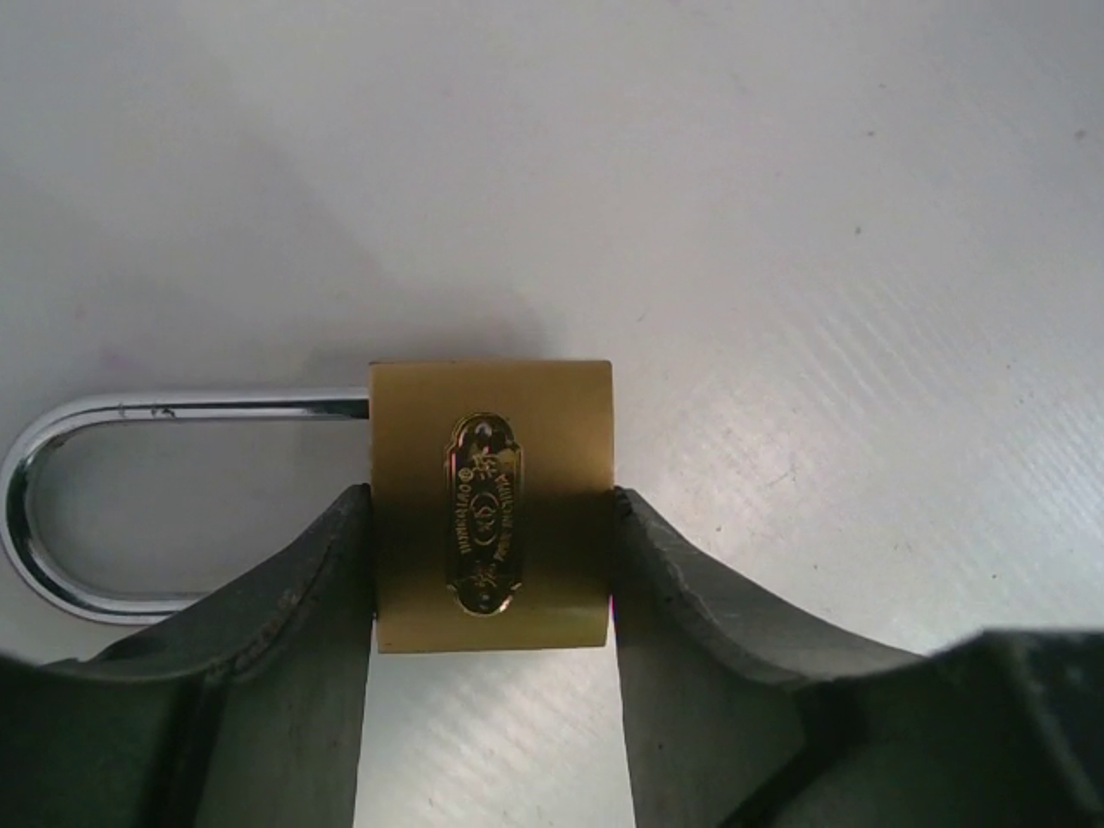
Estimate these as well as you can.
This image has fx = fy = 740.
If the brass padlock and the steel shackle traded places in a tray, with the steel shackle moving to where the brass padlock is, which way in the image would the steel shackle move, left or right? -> Right.
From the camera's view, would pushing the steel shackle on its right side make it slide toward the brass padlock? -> No.
